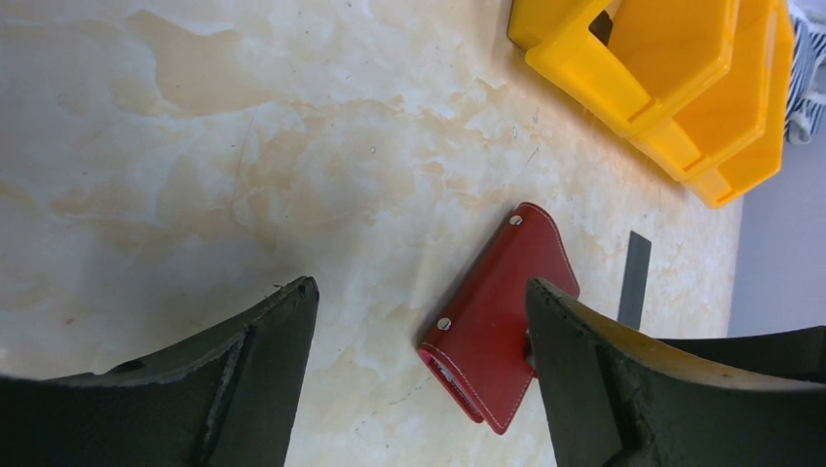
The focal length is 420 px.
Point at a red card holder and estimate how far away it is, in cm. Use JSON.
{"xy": [474, 345], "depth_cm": 20.3}
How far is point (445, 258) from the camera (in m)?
0.209
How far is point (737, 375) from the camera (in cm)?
6.9
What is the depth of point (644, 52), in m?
0.273
